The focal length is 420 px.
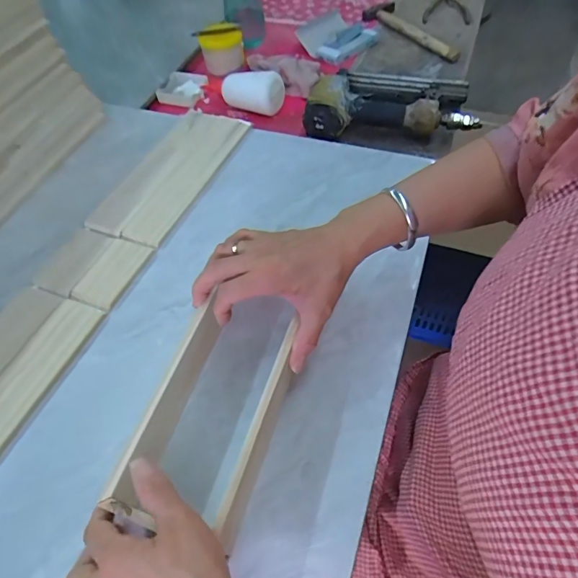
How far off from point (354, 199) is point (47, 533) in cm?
50.8

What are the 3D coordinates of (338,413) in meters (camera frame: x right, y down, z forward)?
(0.047, 0.120, 0.405)

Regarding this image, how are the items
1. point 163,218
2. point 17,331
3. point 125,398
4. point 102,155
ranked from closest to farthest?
point 125,398
point 17,331
point 163,218
point 102,155

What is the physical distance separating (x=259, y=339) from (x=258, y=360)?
23 millimetres

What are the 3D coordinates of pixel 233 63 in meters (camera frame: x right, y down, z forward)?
(-0.108, -0.437, 0.816)

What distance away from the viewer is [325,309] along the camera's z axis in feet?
1.248

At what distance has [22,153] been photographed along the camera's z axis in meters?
0.570

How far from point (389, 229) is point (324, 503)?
0.245 m

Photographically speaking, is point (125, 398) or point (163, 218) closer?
point (125, 398)

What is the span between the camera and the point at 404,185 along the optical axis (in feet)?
1.287

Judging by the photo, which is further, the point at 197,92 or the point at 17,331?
the point at 197,92

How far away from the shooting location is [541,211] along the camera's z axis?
26.7cm

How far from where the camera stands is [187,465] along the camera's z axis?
0.376 meters

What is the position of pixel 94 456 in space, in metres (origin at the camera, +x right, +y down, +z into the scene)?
(-0.178, 0.153, 0.385)

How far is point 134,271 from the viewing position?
510 millimetres

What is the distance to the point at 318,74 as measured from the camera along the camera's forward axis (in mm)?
747

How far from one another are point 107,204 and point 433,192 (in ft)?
1.389

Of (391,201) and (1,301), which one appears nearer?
(391,201)

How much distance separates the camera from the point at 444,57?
772mm

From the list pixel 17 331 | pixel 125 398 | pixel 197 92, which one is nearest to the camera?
pixel 125 398

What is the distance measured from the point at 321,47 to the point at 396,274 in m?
0.558

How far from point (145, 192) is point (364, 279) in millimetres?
325

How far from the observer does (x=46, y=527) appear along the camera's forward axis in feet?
1.166
